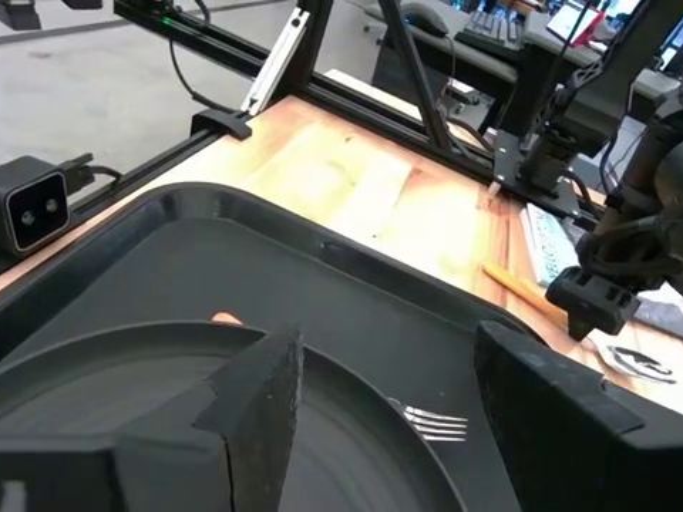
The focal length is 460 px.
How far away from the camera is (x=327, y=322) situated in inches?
13.39

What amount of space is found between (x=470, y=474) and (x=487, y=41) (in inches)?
35.25

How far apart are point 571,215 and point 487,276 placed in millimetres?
218

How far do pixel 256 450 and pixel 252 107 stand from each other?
530 mm

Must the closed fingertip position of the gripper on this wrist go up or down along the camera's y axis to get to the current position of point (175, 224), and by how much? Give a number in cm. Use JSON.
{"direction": "up", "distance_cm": 4.4}

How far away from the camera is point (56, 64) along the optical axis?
2148 mm

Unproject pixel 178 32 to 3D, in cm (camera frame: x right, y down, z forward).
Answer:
(-22.4, -30.8, 63.9)

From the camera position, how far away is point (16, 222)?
27.2cm

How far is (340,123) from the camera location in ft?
2.01

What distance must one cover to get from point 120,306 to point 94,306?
14 millimetres

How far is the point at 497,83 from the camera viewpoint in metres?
0.92

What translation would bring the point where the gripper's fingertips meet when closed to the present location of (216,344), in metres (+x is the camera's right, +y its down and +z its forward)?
(-0.086, 0.034, 0.167)

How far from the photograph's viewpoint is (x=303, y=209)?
43.9 centimetres

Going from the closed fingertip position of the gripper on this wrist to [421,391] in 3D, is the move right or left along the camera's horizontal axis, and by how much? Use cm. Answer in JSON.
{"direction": "right", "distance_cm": 4.3}

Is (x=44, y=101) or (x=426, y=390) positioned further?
(x=44, y=101)

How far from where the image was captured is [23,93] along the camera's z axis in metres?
1.88

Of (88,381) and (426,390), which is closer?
(88,381)

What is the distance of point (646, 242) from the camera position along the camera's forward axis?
337 millimetres

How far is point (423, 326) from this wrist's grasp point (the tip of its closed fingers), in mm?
269

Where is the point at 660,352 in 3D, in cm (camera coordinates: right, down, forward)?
(31.9, 9.6, 45.2)

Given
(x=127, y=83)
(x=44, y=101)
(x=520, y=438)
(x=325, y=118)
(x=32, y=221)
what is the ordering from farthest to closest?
(x=127, y=83)
(x=44, y=101)
(x=325, y=118)
(x=32, y=221)
(x=520, y=438)

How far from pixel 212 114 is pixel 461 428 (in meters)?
0.40

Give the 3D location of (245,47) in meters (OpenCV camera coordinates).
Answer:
(-0.131, -0.284, 0.634)

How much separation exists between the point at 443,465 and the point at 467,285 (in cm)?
20.5

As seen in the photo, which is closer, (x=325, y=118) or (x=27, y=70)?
(x=325, y=118)

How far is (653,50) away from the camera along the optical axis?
472 millimetres

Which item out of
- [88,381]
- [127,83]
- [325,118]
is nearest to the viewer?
[88,381]
